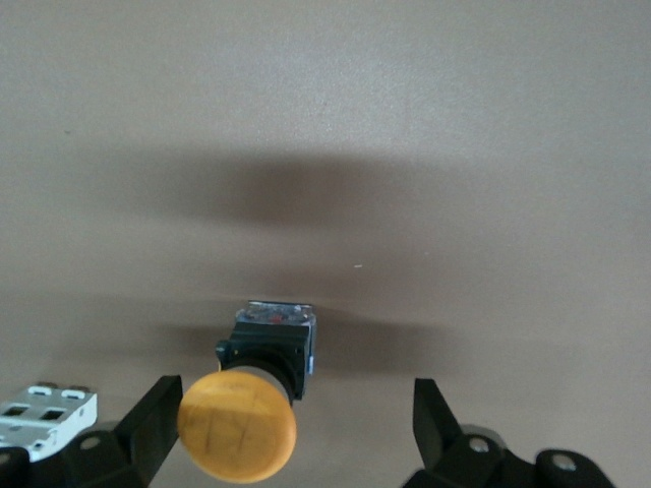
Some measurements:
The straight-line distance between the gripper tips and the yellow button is 4.6 cm.
